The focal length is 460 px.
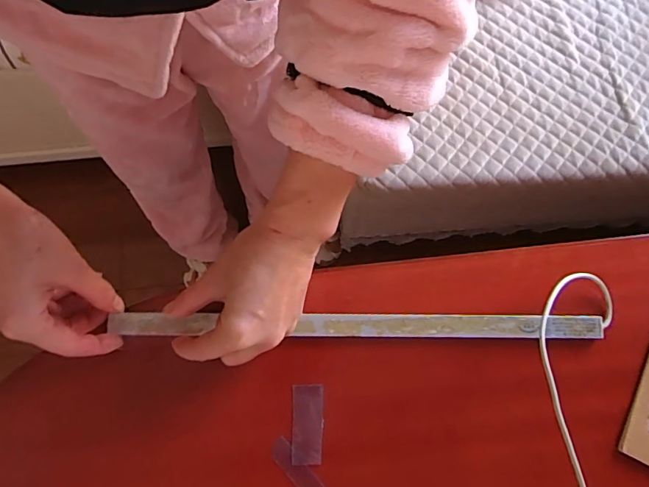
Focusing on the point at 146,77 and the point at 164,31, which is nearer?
the point at 164,31

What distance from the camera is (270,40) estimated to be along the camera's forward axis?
0.48 metres

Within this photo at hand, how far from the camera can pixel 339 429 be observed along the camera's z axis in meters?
0.35

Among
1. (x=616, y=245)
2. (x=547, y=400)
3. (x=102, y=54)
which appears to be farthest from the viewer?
(x=102, y=54)

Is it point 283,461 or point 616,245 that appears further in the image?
point 616,245

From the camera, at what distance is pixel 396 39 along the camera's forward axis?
0.740 feet

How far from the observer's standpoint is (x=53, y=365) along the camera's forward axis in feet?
1.18

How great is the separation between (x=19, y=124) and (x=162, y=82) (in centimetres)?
65.7

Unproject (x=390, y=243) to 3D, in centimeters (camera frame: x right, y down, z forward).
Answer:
(15.3, 0.1, 106.1)

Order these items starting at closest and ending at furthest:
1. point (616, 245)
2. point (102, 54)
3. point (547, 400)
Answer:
1. point (547, 400)
2. point (616, 245)
3. point (102, 54)

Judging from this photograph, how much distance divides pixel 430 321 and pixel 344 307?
0.07 m

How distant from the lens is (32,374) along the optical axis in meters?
0.35

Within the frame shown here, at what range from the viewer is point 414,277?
376 mm

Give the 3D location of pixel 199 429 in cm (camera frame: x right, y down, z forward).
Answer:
(-9.5, 14.2, 34.9)

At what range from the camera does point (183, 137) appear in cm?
65.7

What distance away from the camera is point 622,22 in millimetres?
765

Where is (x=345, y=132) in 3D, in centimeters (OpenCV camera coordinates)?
(1.1, -6.0, 24.8)

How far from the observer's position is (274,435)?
1.137ft

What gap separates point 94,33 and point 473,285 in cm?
41.5

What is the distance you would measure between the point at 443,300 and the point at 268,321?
0.491ft

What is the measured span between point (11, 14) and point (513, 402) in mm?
546

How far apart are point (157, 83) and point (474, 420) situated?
43.7 cm

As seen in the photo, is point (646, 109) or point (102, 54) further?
point (646, 109)
